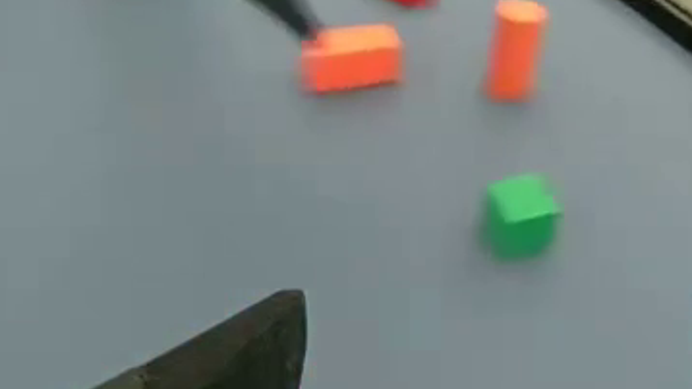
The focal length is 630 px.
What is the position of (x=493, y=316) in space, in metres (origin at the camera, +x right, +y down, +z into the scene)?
(0.072, 0.059, 0.296)

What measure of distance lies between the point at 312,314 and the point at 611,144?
0.220 metres

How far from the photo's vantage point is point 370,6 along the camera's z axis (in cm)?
49.5

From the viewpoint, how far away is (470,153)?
37.8 centimetres

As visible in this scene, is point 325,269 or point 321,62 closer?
point 325,269

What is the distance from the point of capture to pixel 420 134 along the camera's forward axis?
1.282ft

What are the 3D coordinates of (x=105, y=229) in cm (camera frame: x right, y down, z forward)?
(-12.2, 1.8, 34.5)

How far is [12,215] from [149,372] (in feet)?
1.029

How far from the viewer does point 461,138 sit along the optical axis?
1.275 feet

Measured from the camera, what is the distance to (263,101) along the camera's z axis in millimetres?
415

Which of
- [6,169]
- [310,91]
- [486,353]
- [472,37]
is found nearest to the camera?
[486,353]

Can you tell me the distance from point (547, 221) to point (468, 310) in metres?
0.061

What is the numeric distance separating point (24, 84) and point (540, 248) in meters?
0.339

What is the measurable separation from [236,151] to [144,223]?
0.225 ft

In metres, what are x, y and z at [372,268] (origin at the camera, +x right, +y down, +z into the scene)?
(0.014, 0.037, 0.320)

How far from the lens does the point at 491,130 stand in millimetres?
392

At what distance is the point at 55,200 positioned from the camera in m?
0.360

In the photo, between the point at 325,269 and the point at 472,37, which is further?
the point at 472,37

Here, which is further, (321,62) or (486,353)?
(321,62)

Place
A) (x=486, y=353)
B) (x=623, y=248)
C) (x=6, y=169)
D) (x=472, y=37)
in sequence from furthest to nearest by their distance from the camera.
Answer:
(x=472, y=37) > (x=6, y=169) > (x=623, y=248) > (x=486, y=353)

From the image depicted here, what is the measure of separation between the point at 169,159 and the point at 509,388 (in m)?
0.231

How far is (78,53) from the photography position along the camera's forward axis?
1.494ft

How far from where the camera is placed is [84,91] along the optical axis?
0.425 meters
